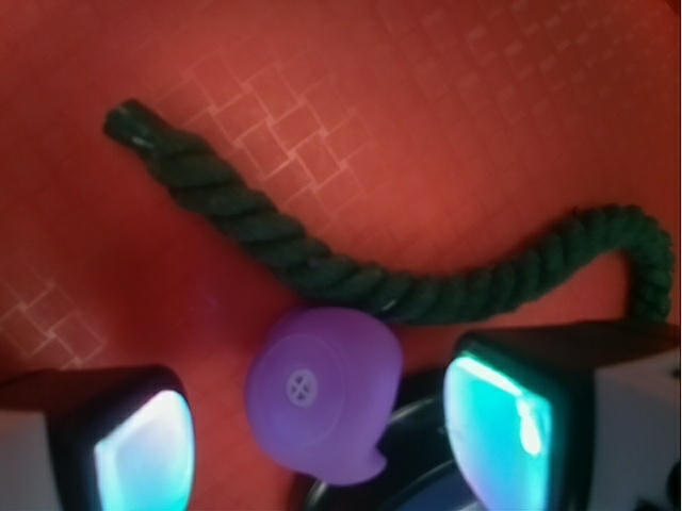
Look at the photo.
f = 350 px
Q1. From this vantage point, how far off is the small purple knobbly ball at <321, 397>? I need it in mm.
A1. 62 millimeters.

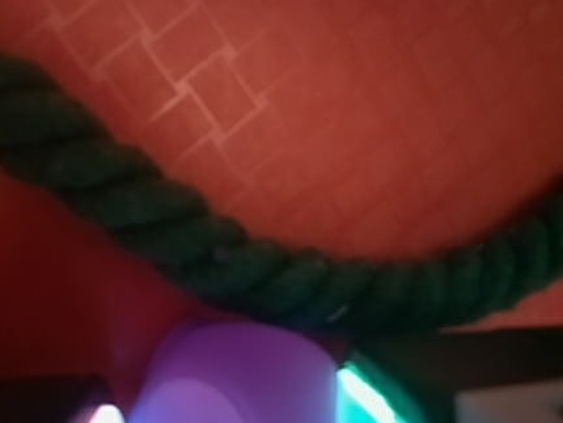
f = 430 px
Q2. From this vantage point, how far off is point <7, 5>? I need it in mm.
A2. 50 millimeters.

